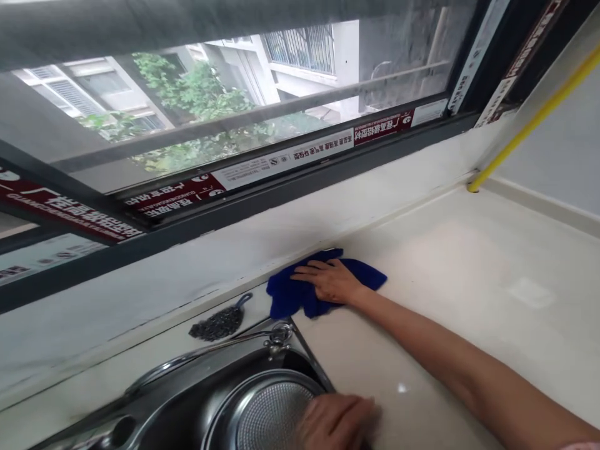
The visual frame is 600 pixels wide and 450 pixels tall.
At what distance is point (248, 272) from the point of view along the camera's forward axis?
1.483ft

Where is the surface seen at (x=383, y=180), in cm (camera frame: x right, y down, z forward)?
(19.4, -13.7, 44.9)

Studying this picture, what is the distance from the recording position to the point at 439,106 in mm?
326

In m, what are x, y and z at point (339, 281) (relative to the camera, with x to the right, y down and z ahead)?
(0.079, 0.144, 0.390)

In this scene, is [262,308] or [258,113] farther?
[262,308]

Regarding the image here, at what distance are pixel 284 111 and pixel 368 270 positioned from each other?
406 mm

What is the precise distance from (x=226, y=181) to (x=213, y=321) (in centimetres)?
33.6

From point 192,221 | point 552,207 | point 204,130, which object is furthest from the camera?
point 552,207

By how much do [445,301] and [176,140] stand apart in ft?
1.75

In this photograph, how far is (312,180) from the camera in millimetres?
306

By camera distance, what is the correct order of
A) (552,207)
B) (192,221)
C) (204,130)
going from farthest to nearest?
1. (552,207)
2. (192,221)
3. (204,130)

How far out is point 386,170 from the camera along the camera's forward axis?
0.44m

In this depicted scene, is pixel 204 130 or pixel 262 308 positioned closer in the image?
pixel 204 130

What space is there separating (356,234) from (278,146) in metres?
0.32

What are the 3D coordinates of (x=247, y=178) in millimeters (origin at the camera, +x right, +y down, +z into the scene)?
(-70, -85, 303)

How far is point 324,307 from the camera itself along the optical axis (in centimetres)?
40.0

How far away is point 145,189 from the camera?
0.877ft

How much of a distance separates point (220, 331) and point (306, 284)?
18.1cm

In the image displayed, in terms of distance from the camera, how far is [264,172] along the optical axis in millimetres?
304

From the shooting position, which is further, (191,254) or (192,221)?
(191,254)

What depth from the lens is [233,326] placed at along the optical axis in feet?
1.34

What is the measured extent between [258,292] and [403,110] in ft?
1.74

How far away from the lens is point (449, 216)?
0.54 metres
